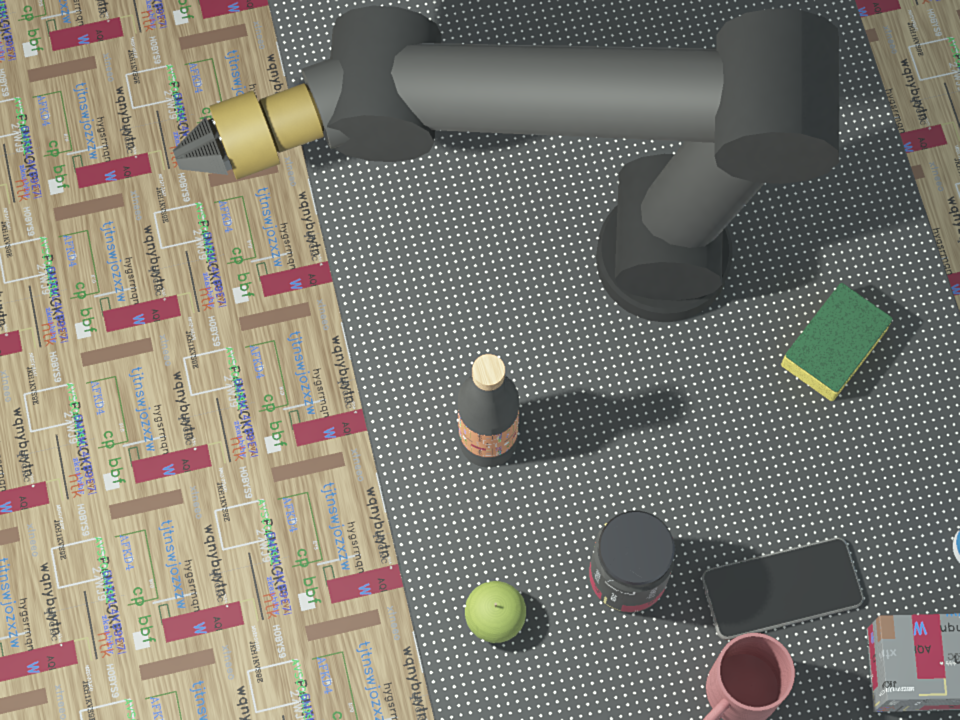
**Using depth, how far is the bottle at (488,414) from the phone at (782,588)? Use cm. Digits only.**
36

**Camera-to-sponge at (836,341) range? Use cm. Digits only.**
211

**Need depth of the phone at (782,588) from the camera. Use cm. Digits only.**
205

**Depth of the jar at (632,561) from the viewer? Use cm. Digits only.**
194

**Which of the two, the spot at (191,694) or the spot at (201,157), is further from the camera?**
spot at (191,694)

